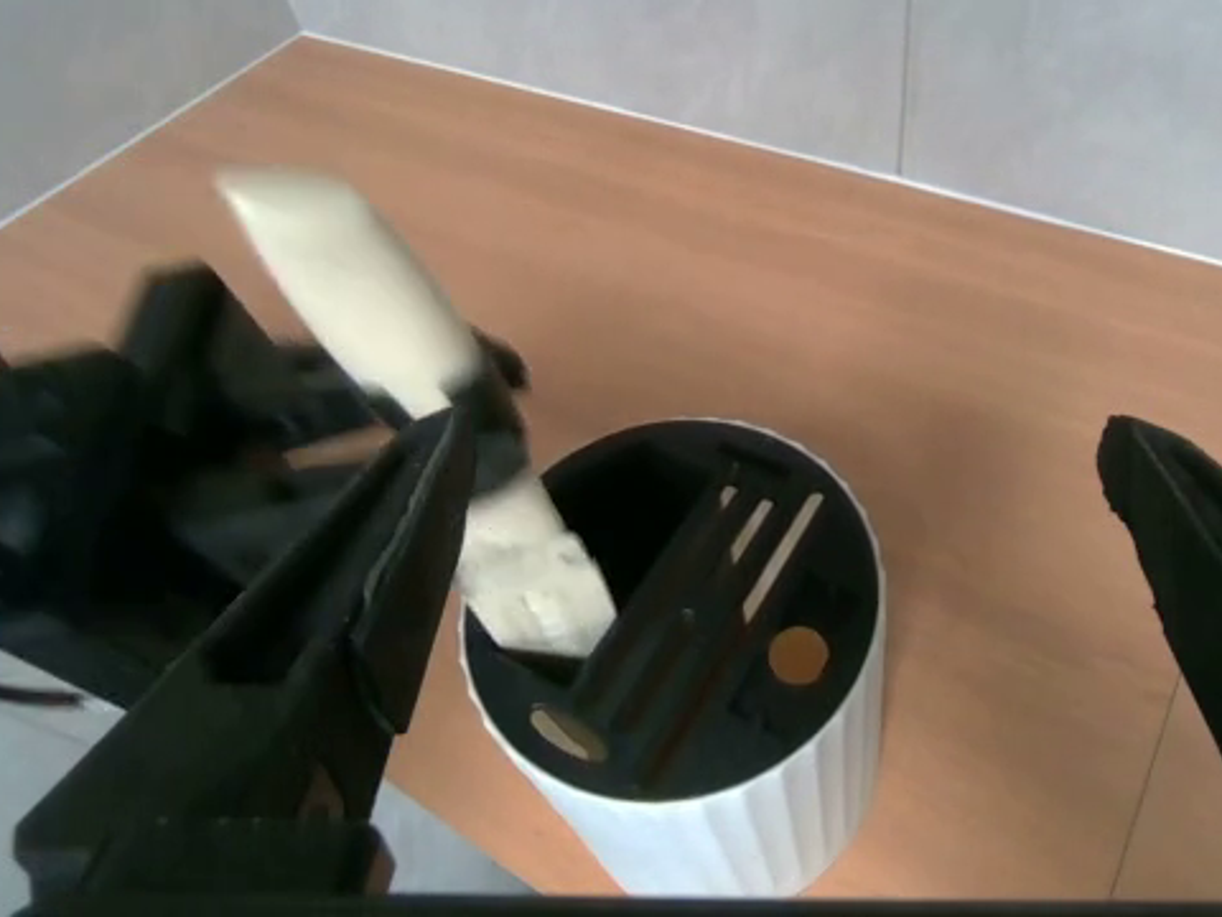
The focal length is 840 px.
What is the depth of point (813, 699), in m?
0.259
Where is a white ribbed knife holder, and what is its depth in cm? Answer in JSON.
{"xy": [683, 762], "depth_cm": 25.3}
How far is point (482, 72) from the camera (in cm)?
92.9
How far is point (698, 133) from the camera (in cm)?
82.2
